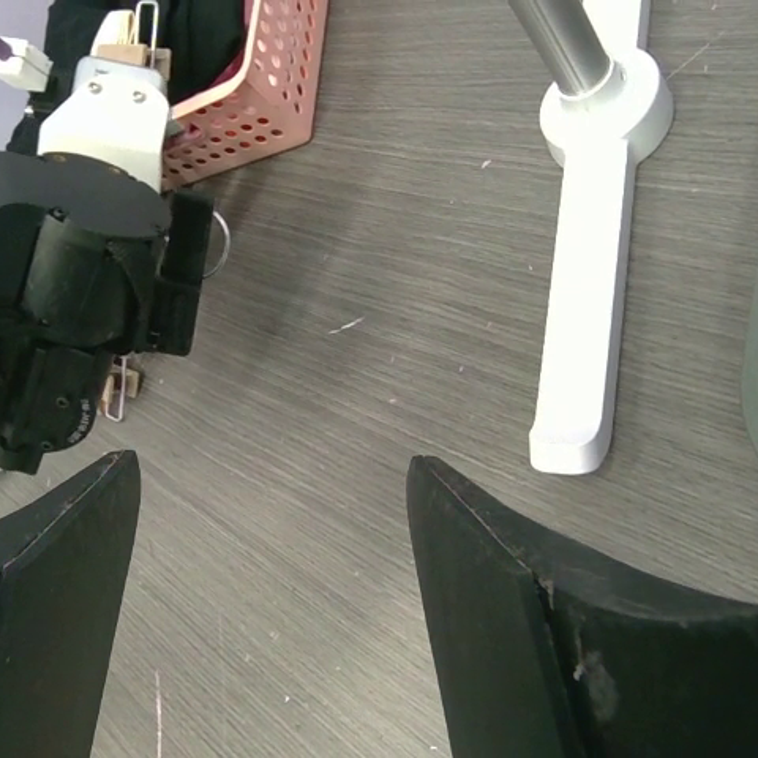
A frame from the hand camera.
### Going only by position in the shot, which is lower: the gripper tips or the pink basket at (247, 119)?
The gripper tips.

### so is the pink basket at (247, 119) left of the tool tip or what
Yep.

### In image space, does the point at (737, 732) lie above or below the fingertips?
Below.

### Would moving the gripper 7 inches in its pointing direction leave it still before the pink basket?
Yep.

